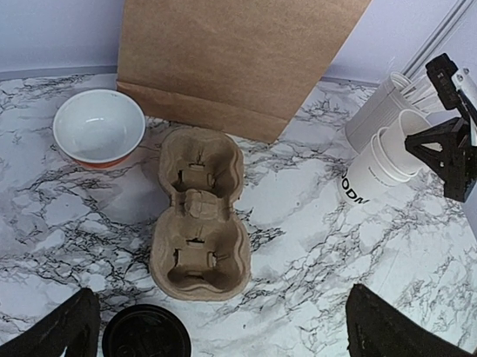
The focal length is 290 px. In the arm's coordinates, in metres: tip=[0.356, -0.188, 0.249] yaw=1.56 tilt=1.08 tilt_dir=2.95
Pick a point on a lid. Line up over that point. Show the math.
Lid: at (143, 330)
Spot straight below the gripper: (158, 325)
Error right in the picture ≈ -0.015 m
Error up in the picture ≈ -0.007 m
Picture right, in the arm's axes = (cos(yaw), sin(yaw)) = (cos(1.56), sin(1.56)) = (0.011, 1.000)
Picture up, in the arm's axes = (-sin(yaw), cos(yaw)) = (-1.000, 0.011)
Move = error right · picture right + error up · picture up = -0.015 · (0.011, 1.000) + (-0.007) · (-1.000, 0.011) = (0.007, -0.015) m
New position = tip + move = (0.356, -0.188) + (0.007, -0.015) = (0.363, -0.203) m
Distance to move = √(0.007² + (-0.015)²) = 0.017 m
Already lined up (within 0.02 m)? 0.017 < 0.02, so yes
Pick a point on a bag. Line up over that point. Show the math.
Bag: at (236, 24)
Spot straight below the gripper: (158, 325)
Error right in the picture ≈ 0.035 m
Error up in the picture ≈ 0.279 m
Picture right, in the arm's axes = (cos(yaw), sin(yaw)) = (cos(1.56), sin(1.56)) = (0.011, 1.000)
Picture up, in the arm's axes = (-sin(yaw), cos(yaw)) = (-1.000, 0.011)
Move = error right · picture right + error up · picture up = 0.035 · (0.011, 1.000) + 0.279 · (-1.000, 0.011) = (-0.279, 0.038) m
New position = tip + move = (0.356, -0.188) + (-0.279, 0.038) = (0.077, -0.150) m
Distance to move = √((-0.279)² + 0.038²) = 0.282 m
Already lined up (within 0.02 m)? 0.282 ≥ 0.02, so no
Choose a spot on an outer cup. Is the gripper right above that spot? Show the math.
Outer cup: at (366, 181)
Spot straight below the gripper: (158, 325)
Error right in the picture ≈ 0.296 m
Error up in the picture ≈ 0.197 m
Picture right, in the arm's axes = (cos(yaw), sin(yaw)) = (cos(1.56), sin(1.56)) = (0.011, 1.000)
Picture up, in the arm's axes = (-sin(yaw), cos(yaw)) = (-1.000, 0.011)
Move = error right · picture right + error up · picture up = 0.296 · (0.011, 1.000) + 0.197 · (-1.000, 0.011) = (-0.194, 0.298) m
New position = tip + move = (0.356, -0.188) + (-0.194, 0.298) = (0.162, 0.110) m
Distance to move = √((-0.194)² + 0.298²) = 0.356 m
Lined up (within 0.02 m)? 0.356 ≥ 0.02, so no
